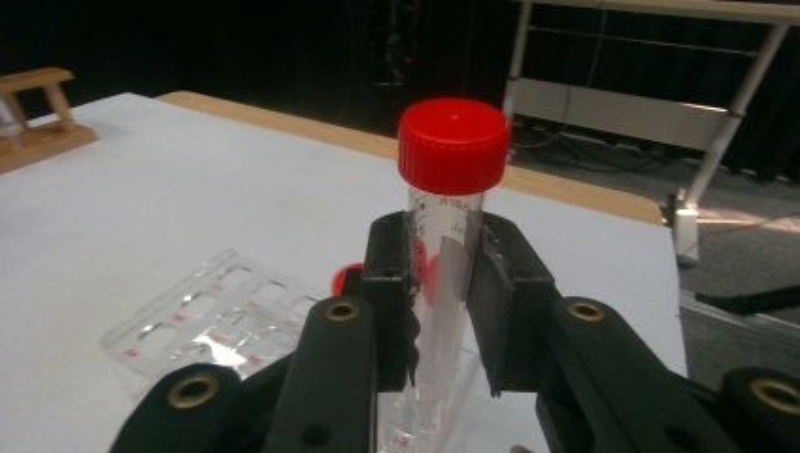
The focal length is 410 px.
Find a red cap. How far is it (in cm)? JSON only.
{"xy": [453, 129], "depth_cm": 6.4}
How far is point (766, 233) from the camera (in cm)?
144.7
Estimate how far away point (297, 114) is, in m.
1.712
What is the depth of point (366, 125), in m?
1.765
